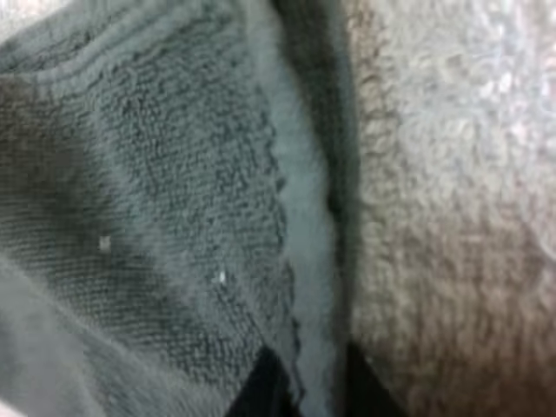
the towel at (173, 217) depth from viewpoint ... 140 millimetres
distance from the towel at (173, 217) to the surface at (68, 235) ... 46 millimetres
deeper object, the surface at (439, 158) vs the surface at (158, 393) ... the surface at (158, 393)
the surface at (430, 149) observed depth ... 96 millimetres
the surface at (68, 235) distance from lens ... 166 millimetres
depth at the surface at (453, 320) ... 101 millimetres
the surface at (360, 63) observed depth ... 100 millimetres
